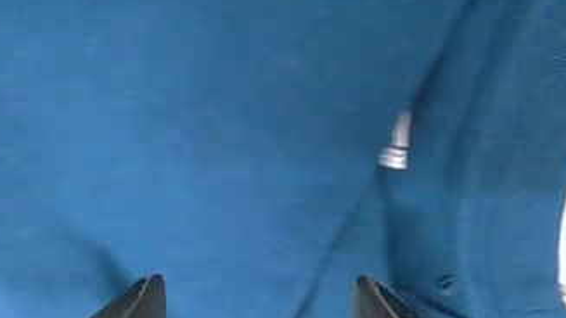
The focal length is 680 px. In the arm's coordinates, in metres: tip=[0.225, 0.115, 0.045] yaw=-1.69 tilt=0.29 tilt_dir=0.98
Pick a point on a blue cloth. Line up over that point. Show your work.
Blue cloth: at (44, 44)
Where the gripper would land: (289, 200)
Offset right in the image ≈ -0.058 m
Offset up in the image ≈ 0.037 m
Image right, in the arm's axes = (cos(yaw), sin(yaw)) = (cos(-1.69), sin(-1.69)) = (-0.119, -0.993)
Image up, in the arm's axes = (-sin(yaw), cos(yaw)) = (0.993, -0.119)
Move = offset right × image right + offset up × image up = -0.058 × (-0.119, -0.993) + 0.037 × (0.993, -0.119) = (0.044, 0.053) m
Target = tip + move = (0.225, 0.115) + (0.044, 0.053) = (0.269, 0.168) m
Distance to move = √(0.044² + 0.053²) = 0.069 m
Lined up already (within 0.02 m)? 0.069 ≥ 0.02, so no
